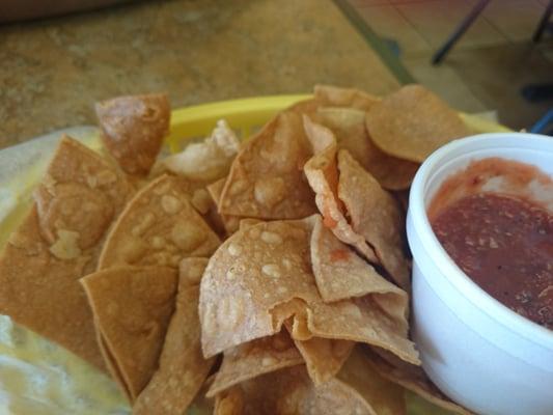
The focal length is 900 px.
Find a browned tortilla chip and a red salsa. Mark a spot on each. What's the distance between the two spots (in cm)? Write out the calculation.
Browned tortilla chip: pixel (288, 292), depth ≈ 28.2 cm
Red salsa: pixel (503, 250), depth ≈ 28.8 cm
Offset across the image ≈ 7.0 cm
Depth offset = 28.8 − 28.2 = 0.6 cm
Straight-line distance = √(offset across the image² + depth offset²) = √(7.0² + 0.6²) = 7.0 cm
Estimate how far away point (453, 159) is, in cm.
30.5
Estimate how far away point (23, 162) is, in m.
0.364
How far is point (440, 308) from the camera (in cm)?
28.1
